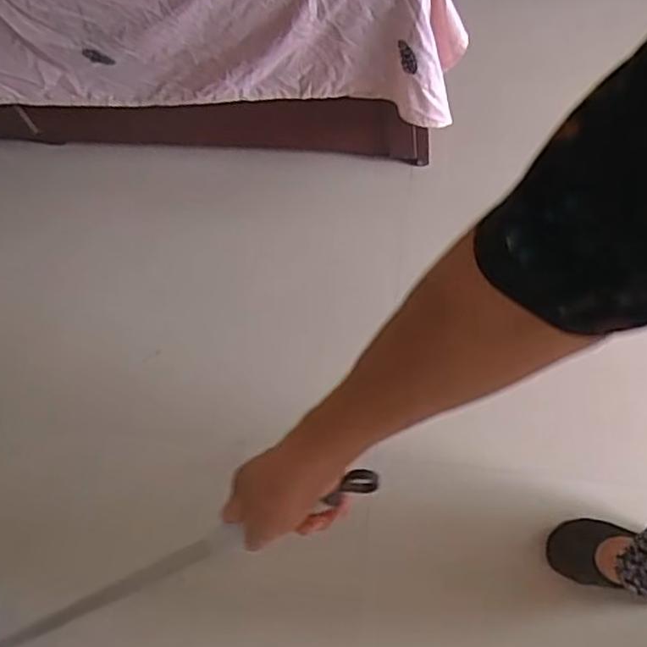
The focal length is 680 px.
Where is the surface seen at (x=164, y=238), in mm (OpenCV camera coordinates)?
(-293, -161, 1282)

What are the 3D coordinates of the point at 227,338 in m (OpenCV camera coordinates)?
(-0.174, 0.024, 1.270)

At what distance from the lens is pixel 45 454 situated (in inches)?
44.75

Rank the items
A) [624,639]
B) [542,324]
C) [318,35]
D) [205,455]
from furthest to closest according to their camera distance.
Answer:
[205,455]
[318,35]
[624,639]
[542,324]

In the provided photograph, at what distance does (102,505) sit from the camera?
113.9 centimetres

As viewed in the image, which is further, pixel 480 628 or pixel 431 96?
pixel 431 96

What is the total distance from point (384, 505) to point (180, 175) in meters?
0.727

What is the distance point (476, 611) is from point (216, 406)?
0.543 metres

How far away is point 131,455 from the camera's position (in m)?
1.174

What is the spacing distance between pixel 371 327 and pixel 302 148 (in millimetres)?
384

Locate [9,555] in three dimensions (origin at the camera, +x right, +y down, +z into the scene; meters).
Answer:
(-0.466, 0.343, 1.091)

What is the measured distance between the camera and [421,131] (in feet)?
3.973

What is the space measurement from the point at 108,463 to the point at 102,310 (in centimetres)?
26.5

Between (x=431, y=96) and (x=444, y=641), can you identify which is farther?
(x=431, y=96)

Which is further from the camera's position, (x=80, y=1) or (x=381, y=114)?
(x=381, y=114)

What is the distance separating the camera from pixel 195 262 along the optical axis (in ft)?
4.223

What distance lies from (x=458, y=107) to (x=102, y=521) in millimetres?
1115

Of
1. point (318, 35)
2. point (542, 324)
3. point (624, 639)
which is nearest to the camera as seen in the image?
point (542, 324)

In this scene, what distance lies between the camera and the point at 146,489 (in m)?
1.160

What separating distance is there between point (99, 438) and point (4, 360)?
198mm

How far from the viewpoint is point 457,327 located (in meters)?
0.334

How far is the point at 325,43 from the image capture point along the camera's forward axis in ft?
3.523

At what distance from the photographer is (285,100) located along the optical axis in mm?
1196
